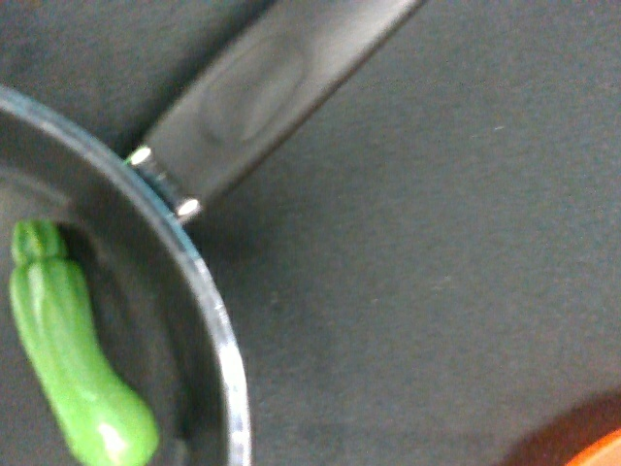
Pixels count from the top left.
Question: Estimate how far from the lens point (483, 46) is. (Unit: meters) Leave out the unit.
Answer: 0.21

Question: Estimate how far from the lens point (70, 342) is. (Unit: meters) Leave out the unit.
Answer: 0.19

Question: Estimate how far from the lens point (248, 143) is. (Unit: meters) Leave out the unit.
Answer: 0.18

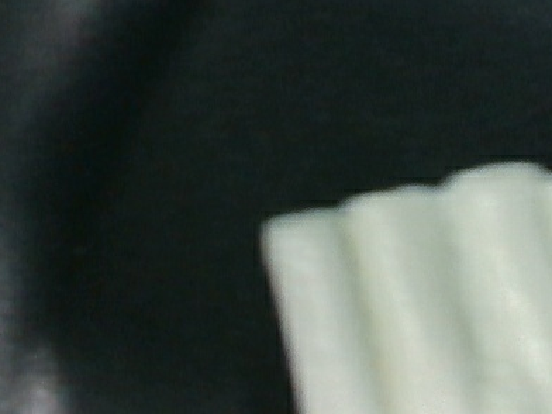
Question: Estimate how far from the lens point (110, 378) is. (Unit: meters) Leave out the unit.
Answer: 0.09

Question: Estimate how far from the lens point (425, 35) is. (Unit: meters) Leave out the unit.
Answer: 0.09

Question: Estimate how far from the lens point (265, 142) is. (Unit: meters) Leave out the unit.
Answer: 0.09

